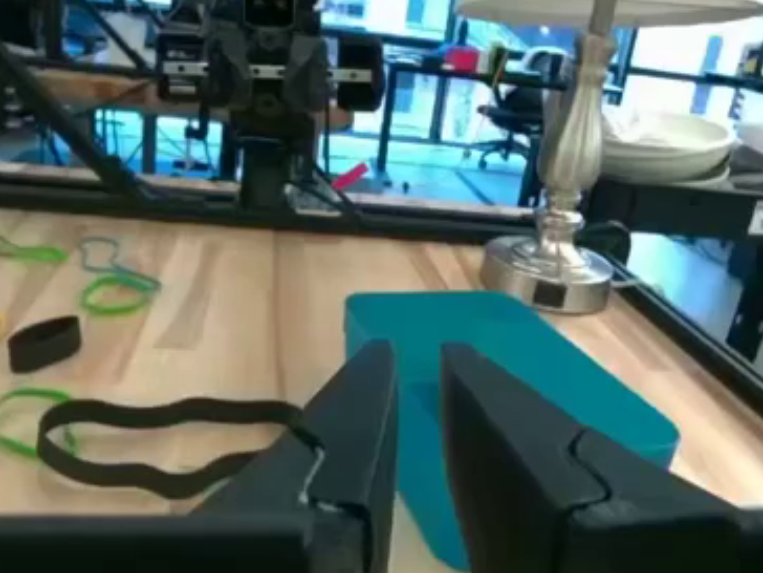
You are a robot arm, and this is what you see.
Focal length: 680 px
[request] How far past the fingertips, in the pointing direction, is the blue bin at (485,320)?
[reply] Approximately 340 mm.
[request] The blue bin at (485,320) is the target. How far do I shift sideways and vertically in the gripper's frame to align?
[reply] Shift 72 mm right and 153 mm down.
